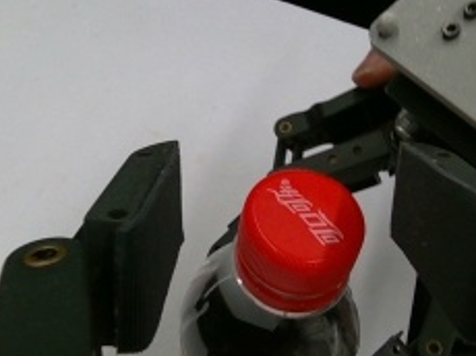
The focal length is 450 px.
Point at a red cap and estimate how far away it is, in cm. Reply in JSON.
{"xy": [303, 224], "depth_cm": 11.7}
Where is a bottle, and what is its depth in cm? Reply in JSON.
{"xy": [270, 323], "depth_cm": 13.3}
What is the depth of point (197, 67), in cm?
41.3
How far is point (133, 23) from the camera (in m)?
0.43
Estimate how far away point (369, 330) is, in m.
0.29
